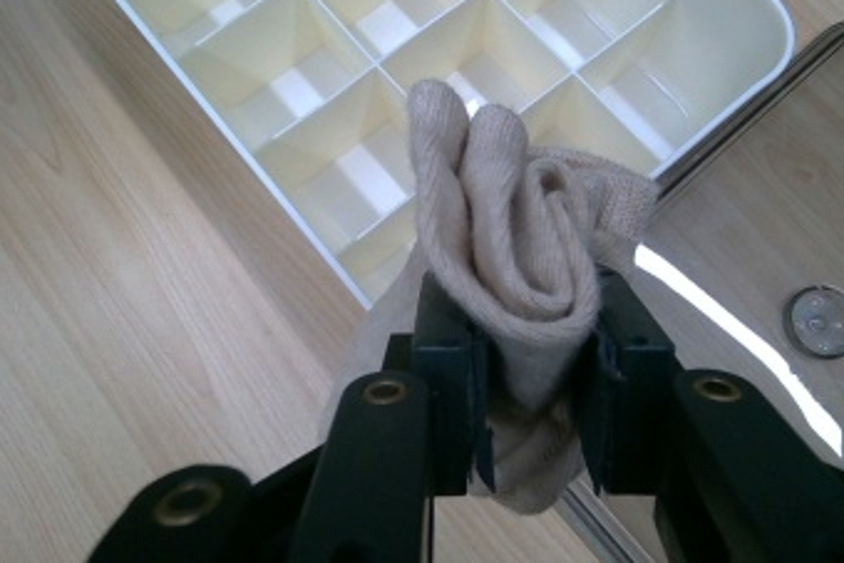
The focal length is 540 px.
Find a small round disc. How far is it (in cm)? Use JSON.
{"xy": [827, 323], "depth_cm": 25.9}
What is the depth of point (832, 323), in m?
0.259
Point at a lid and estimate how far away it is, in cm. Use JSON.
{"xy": [817, 276], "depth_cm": 26.5}
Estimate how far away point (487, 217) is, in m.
0.083
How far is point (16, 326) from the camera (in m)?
0.256
